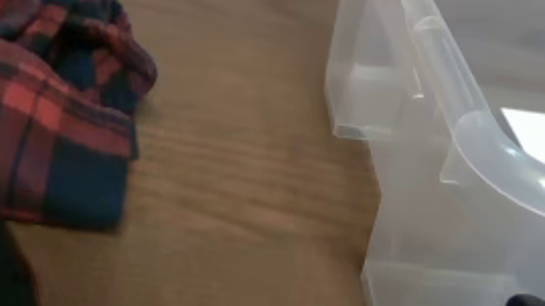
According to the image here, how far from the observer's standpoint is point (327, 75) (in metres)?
0.431

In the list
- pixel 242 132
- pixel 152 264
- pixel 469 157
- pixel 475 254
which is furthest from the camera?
pixel 242 132

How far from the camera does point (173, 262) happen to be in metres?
0.307

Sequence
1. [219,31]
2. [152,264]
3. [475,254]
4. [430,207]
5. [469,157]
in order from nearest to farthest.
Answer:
[469,157] < [475,254] < [430,207] < [152,264] < [219,31]

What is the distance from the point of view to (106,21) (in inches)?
14.36

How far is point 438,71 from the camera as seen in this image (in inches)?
9.35

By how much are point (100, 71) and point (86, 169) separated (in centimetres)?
7.7

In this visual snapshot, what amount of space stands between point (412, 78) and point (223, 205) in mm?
124

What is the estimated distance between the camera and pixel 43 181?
0.932 ft

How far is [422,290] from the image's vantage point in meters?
0.267

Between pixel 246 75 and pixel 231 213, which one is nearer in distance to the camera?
pixel 231 213

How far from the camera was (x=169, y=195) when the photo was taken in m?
0.339

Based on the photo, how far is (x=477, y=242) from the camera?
0.230 metres

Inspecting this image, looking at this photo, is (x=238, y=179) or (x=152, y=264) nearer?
(x=152, y=264)

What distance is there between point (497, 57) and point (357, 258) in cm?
21.4

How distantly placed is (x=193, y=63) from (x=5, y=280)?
231 millimetres

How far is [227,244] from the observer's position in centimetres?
32.3

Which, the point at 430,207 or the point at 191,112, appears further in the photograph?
the point at 191,112

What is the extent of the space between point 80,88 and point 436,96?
0.637 ft

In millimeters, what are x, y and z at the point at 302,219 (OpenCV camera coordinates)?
(14, 34, 348)

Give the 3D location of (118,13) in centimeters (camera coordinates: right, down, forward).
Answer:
(-9.3, -8.5, 38.6)

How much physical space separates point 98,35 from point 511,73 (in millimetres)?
289

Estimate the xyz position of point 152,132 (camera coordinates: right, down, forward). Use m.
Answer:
(-0.069, -0.012, 0.374)
